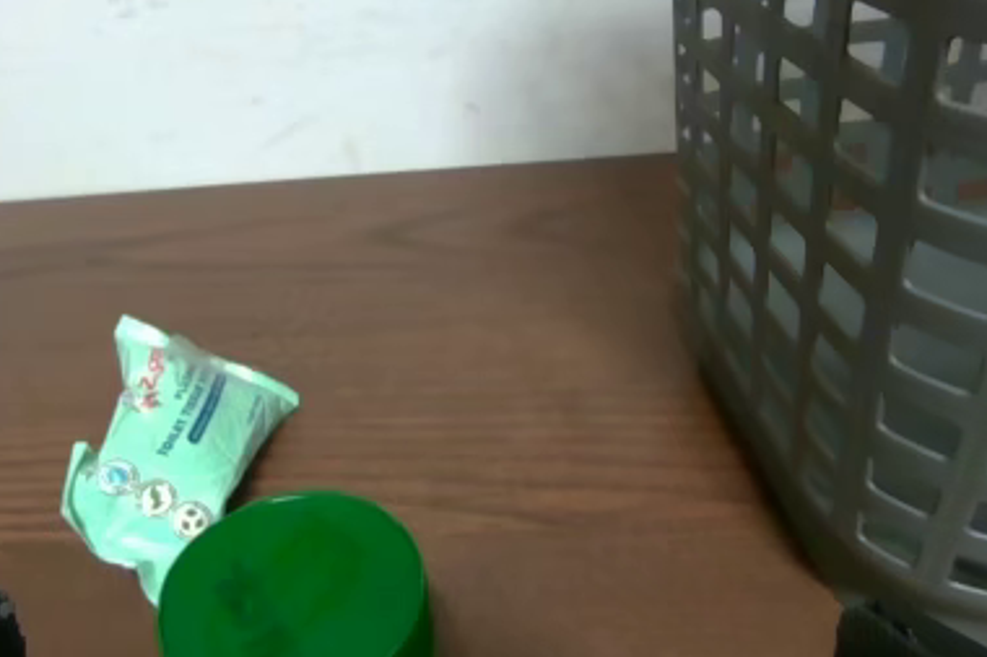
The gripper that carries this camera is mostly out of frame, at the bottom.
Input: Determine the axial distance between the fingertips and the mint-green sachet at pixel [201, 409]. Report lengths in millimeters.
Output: about 221 millimeters
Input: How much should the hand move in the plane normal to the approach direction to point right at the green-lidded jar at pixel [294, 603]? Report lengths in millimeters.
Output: left: 30 millimeters, down: 74 millimeters
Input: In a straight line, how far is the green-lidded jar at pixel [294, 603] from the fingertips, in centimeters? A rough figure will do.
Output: about 12 centimeters
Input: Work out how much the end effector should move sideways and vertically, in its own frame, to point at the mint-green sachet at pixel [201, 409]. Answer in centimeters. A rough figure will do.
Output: left: 9 centimeters, down: 10 centimeters
